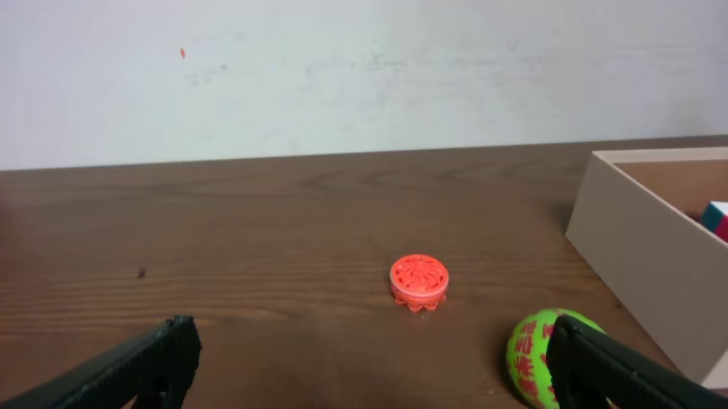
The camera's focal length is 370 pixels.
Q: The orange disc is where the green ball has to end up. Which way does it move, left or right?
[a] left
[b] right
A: a
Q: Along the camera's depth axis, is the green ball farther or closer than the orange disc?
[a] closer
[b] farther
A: a
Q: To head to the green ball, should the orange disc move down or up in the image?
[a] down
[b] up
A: a
